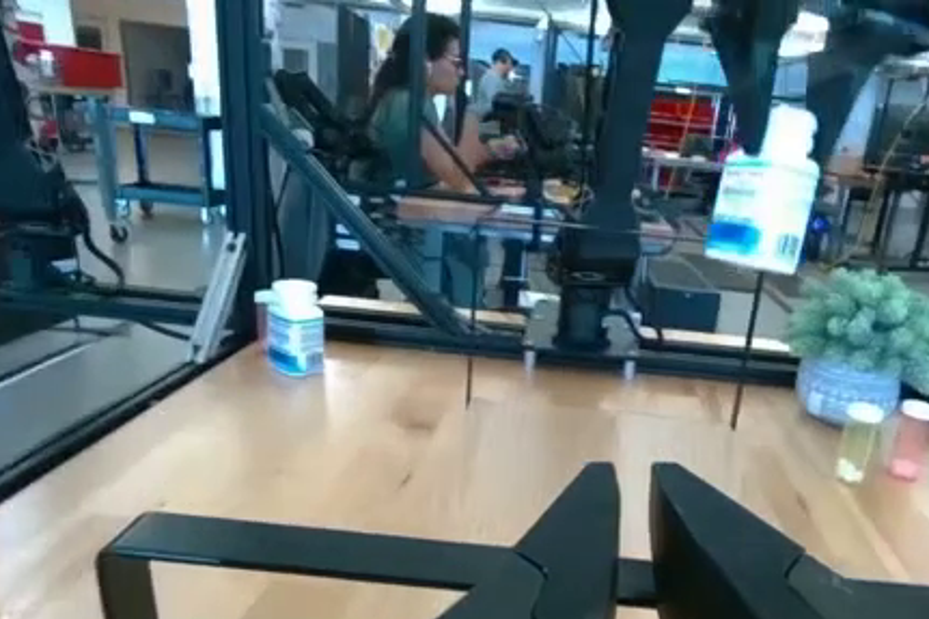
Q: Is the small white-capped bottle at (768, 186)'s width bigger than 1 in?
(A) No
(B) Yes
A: (B) Yes
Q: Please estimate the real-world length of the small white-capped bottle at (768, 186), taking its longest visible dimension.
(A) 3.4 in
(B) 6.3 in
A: (A) 3.4 in
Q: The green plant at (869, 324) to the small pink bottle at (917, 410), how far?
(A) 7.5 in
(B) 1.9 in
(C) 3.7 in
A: (C) 3.7 in
